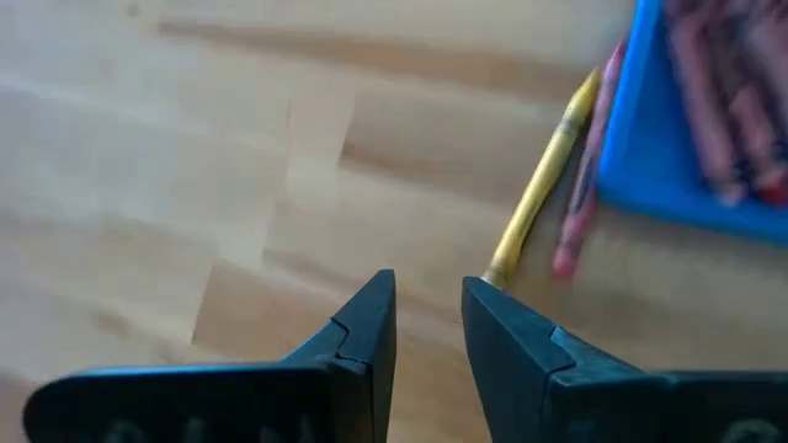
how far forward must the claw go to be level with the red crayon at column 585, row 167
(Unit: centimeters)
Approximately 4.7 centimeters.
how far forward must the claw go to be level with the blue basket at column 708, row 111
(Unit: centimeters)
Approximately 4.0 centimeters.
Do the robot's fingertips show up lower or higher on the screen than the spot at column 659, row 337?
Higher.
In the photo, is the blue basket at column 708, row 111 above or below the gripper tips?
Above.
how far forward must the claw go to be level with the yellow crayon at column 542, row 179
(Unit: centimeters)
Approximately 4.7 centimeters.
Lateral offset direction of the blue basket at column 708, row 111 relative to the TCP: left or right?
Right.
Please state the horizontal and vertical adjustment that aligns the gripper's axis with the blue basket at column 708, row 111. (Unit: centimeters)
9.1 centimeters to the right, 4.4 centimeters up.
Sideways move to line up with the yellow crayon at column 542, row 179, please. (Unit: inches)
1.6 inches to the right.
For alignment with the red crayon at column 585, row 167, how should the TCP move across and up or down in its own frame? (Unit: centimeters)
5.6 centimeters to the right, 2.3 centimeters up.
